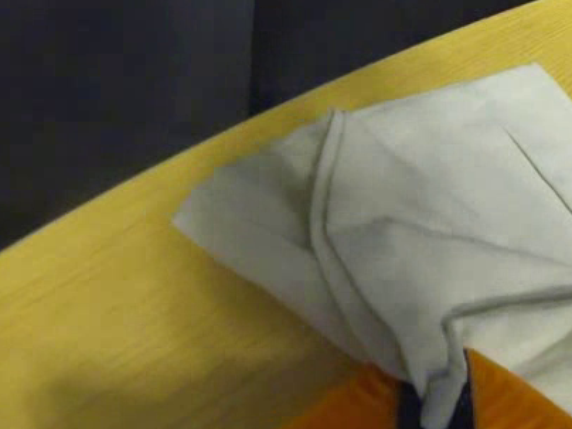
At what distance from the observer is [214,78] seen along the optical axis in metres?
0.532

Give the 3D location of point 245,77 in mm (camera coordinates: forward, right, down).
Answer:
(545, -58, -189)

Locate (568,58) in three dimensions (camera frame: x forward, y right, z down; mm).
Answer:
(236, 179, -116)

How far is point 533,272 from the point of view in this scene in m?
0.146

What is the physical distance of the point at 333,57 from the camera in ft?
1.803

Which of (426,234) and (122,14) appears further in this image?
(122,14)

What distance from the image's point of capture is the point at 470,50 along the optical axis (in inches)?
8.86

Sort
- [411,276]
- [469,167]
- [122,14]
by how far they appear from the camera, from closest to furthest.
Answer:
[411,276] → [469,167] → [122,14]

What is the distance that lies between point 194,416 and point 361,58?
532 millimetres

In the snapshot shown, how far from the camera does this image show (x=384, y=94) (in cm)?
20.0

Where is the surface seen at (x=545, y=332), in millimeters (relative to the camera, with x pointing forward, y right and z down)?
(133, 85, 49)

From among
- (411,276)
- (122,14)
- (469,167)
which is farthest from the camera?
(122,14)

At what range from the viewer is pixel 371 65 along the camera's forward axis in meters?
0.208

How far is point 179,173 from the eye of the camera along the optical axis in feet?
0.568

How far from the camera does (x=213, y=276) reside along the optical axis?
155 millimetres

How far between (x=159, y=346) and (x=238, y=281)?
0.125 feet

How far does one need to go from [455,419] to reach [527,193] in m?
0.120

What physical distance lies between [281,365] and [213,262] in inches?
1.78

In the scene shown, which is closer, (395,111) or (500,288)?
(500,288)

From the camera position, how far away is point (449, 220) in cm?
15.9

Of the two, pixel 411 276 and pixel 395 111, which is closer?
pixel 411 276

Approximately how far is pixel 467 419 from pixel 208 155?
0.138 meters

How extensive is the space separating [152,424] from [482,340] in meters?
0.111
